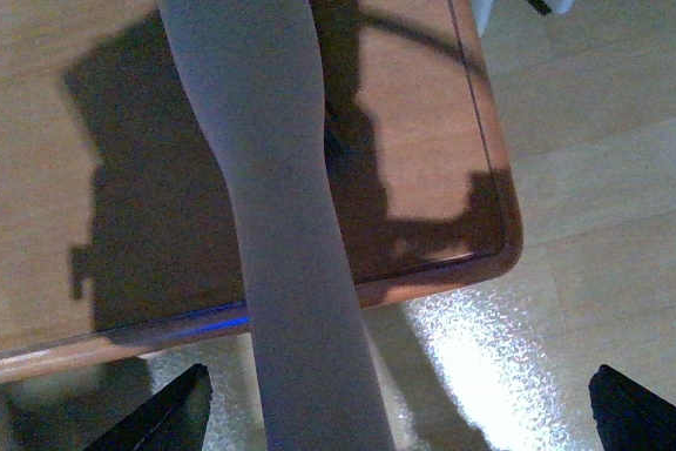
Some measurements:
Seen from the wrist camera, the handle near [302, 296] is offset from the fingertips by 2.1 cm left.
From the hand camera's perspective, the handle near [302, 296] is offset from the gripper centerline by 1.2 cm up.
